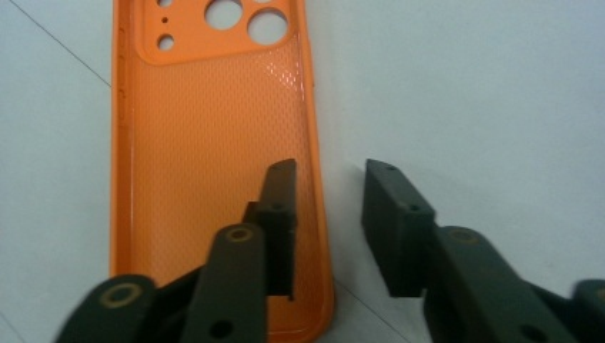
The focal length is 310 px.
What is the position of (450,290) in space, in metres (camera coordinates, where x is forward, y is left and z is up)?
(0.058, -0.028, -0.023)

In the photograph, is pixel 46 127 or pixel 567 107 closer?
pixel 567 107

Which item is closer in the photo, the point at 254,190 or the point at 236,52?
the point at 254,190

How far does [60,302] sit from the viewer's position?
0.119 metres

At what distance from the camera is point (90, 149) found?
0.423ft

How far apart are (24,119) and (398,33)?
163 mm

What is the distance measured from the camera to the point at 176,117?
4.94 inches

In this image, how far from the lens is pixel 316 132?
0.114m

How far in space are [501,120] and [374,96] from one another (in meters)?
0.046

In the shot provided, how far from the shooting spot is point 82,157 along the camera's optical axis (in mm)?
129

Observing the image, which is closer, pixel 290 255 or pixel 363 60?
pixel 290 255

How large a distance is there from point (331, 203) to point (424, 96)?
53mm

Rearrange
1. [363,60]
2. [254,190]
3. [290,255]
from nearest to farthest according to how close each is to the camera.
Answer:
[290,255] → [254,190] → [363,60]

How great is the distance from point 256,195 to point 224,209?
11 mm

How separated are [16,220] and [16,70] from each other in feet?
0.225

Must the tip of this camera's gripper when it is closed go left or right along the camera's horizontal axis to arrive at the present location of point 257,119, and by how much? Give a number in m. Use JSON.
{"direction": "left", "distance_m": 0.026}

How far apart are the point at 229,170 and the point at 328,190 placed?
0.122ft

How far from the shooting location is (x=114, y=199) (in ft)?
0.383

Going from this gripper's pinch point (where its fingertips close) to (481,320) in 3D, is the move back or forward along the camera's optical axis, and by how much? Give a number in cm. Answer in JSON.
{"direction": "back", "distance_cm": 6.4}

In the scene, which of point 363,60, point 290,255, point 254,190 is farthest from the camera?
point 363,60

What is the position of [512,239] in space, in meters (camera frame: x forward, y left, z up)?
(0.104, -0.071, -0.023)

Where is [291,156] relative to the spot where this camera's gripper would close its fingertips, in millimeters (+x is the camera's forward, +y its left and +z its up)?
(4, 13, 12)

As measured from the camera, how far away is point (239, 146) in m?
0.120

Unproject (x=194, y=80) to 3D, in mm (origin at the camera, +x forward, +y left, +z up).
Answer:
(127, 44, 37)

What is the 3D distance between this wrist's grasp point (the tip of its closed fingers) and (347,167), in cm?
1.1

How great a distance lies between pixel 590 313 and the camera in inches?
2.13

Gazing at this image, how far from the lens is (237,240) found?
0.065 metres
